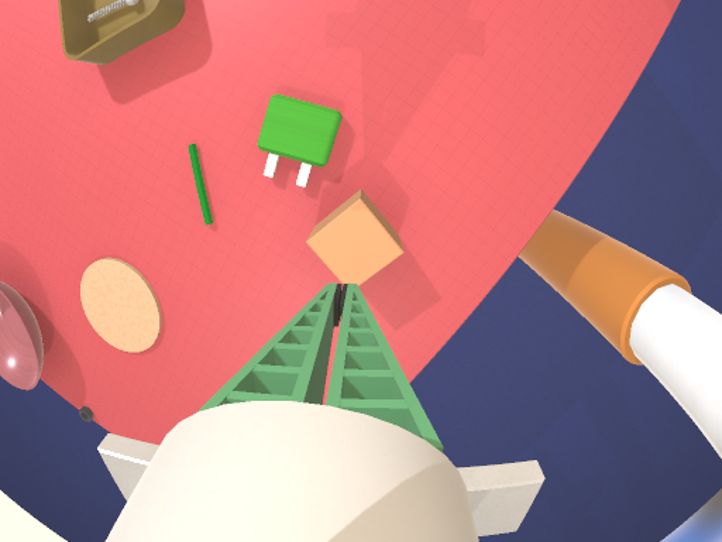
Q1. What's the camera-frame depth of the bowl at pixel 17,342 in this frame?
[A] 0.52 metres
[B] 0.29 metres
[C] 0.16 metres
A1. B

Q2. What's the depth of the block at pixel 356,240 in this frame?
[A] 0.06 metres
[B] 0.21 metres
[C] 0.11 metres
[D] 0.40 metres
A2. B

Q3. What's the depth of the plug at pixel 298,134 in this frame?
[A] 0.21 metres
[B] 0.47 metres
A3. A

